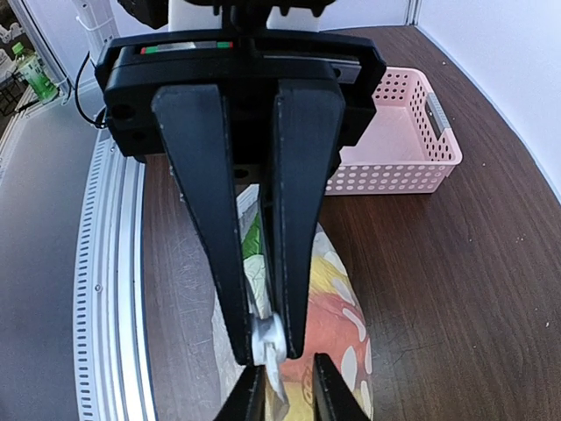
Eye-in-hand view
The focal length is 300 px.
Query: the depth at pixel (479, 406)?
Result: about 25.3cm
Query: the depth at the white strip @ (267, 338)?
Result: about 7.6cm
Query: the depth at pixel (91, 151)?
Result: about 51.5cm
